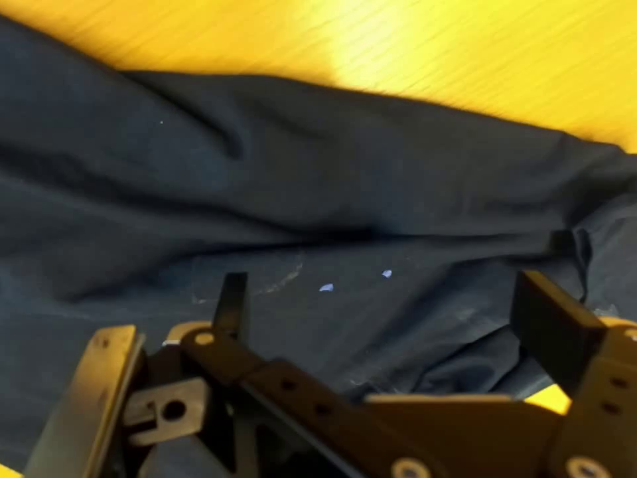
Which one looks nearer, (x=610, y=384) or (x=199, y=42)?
(x=610, y=384)

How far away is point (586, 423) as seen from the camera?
82 millimetres

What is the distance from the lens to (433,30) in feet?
0.749

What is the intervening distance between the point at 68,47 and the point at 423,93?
16.2 cm

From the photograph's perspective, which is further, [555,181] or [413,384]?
[413,384]

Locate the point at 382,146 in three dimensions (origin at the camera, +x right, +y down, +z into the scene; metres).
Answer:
(0.032, -0.047, 0.247)

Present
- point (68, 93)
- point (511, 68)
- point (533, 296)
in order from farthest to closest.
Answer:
point (511, 68) → point (68, 93) → point (533, 296)

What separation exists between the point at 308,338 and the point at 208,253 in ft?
0.276

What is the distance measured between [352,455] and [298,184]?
18.8 cm

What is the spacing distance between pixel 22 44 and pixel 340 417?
0.656ft

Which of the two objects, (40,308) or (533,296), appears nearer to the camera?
(533,296)

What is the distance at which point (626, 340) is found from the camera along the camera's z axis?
118mm

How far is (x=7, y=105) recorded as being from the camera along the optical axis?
0.673 feet

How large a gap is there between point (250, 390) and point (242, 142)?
0.164 meters

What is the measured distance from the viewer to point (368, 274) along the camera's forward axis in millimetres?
277

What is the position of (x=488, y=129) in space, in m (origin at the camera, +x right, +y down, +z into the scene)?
(0.087, -0.056, 0.255)

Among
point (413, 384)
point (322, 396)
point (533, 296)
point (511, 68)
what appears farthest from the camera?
point (413, 384)

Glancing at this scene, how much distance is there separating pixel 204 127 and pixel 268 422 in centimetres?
16.8

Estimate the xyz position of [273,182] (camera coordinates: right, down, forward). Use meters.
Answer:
(-0.023, -0.029, 0.246)

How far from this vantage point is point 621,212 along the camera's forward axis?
27.6cm

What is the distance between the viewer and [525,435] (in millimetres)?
89

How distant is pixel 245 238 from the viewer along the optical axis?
10.12 inches

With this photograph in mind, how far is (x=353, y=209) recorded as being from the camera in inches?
10.35
